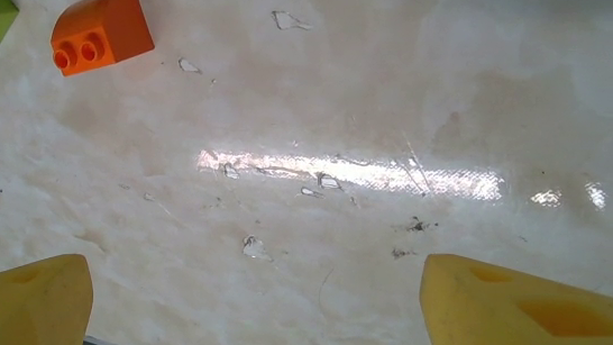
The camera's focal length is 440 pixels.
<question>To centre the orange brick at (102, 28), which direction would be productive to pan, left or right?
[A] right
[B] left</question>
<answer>B</answer>
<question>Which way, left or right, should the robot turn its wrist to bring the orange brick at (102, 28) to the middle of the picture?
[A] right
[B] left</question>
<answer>B</answer>
